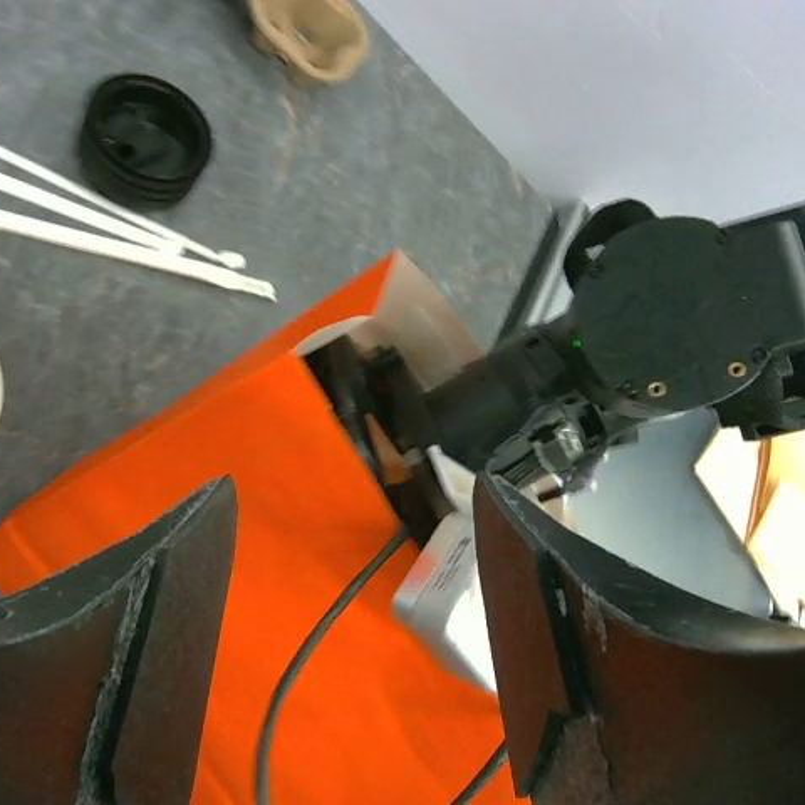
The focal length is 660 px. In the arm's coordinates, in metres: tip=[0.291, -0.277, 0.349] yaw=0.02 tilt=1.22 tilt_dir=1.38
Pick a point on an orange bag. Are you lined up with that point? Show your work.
Orange bag: at (381, 728)
Where the gripper would land if it went straight down: (100, 556)
Offset right in the picture ≈ 0.087 m
Offset up in the picture ≈ -0.080 m
Picture right, in the arm's axes = (cos(yaw), sin(yaw)) = (cos(0.02), sin(0.02)) = (1.000, 0.020)
Picture up, in the arm's axes = (-sin(yaw), cos(yaw)) = (-0.020, 1.000)
Move = offset right × picture right + offset up × picture up = 0.087 × (1.000, 0.020) + (-0.080) × (-0.020, 1.000) = (0.089, -0.078) m
New position = tip + move = (0.291, -0.277) + (0.089, -0.078) = (0.380, -0.355) m
Length of the move = √(0.089² + (-0.078)²) = 0.118 m
Lined up (within 0.02 m)? 0.118 ≥ 0.02, so no
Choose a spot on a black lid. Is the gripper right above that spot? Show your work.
Black lid: at (143, 138)
Where the gripper would land if it went straight down: (100, 556)
Offset right in the picture ≈ -0.007 m (as if seen from straight overhead; perspective puts the point's pixel right of the landing spot)
Offset up in the picture ≈ 0.294 m
Picture right, in the arm's axes = (cos(yaw), sin(yaw)) = (cos(0.02), sin(0.02)) = (1.000, 0.020)
Picture up, in the arm's axes = (-sin(yaw), cos(yaw)) = (-0.020, 1.000)
Move = offset right × picture right + offset up × picture up = -0.007 × (1.000, 0.020) + 0.294 × (-0.020, 1.000) = (-0.013, 0.294) m
New position = tip + move = (0.291, -0.277) + (-0.013, 0.294) = (0.278, 0.017) m
Length of the move = √((-0.013)² + 0.294²) = 0.294 m
Lined up (within 0.02 m)? 0.294 ≥ 0.02, so no
